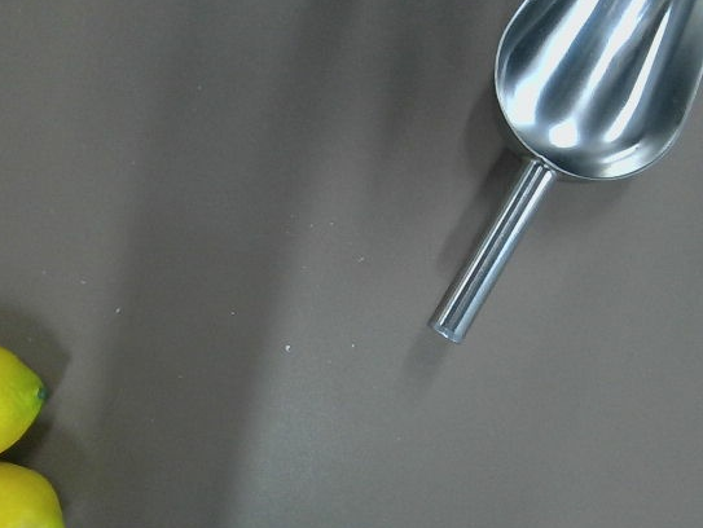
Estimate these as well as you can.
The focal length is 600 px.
The metal scoop at x=606, y=60 is how far from the camera? Reply in plain English. Answer: 11.5 inches.
Tell me the distance from the viewpoint to the point at x=66, y=461. Reply in plain English. Answer: That's 14.0 inches.
I want to know how far the point at x=624, y=60 is from the camera. Reply in plain English. Answer: Depth: 11.5 inches.
Compute the norm of the vector from the metal scoop at x=606, y=60 to the point at x=104, y=484. Reply in plain English. Answer: Best guess: 14.3 inches.
the point at x=102, y=201 further than 7 inches from cam Answer: yes
Please compute the straight-line distance between the point at x=102, y=201 and the point at x=66, y=461. Reply in plain English. Answer: Estimated: 6.1 inches.
How far would I have to move to get from the point at x=20, y=461 to the point at x=144, y=11 in a straight line? Reply in plain English. Answer: It's about 10.5 inches.
